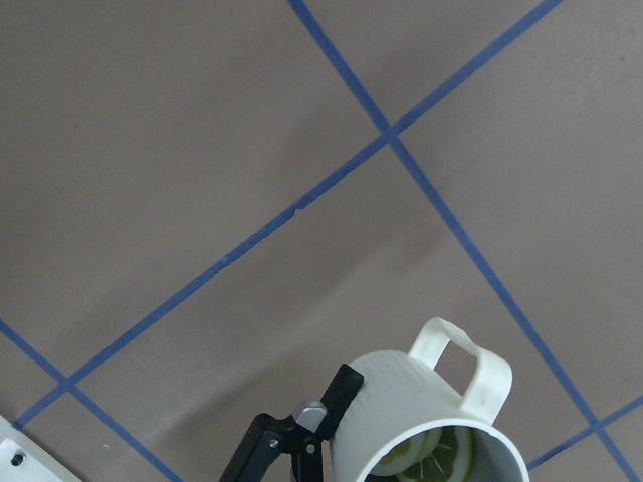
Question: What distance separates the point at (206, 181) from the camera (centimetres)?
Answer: Approx. 40.7 centimetres.

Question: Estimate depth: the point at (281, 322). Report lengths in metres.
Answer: Approx. 0.451 metres.

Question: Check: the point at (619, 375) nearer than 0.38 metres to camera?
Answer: No.

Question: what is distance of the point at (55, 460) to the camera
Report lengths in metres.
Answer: Approx. 0.487 metres.

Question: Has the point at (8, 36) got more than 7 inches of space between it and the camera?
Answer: Yes.

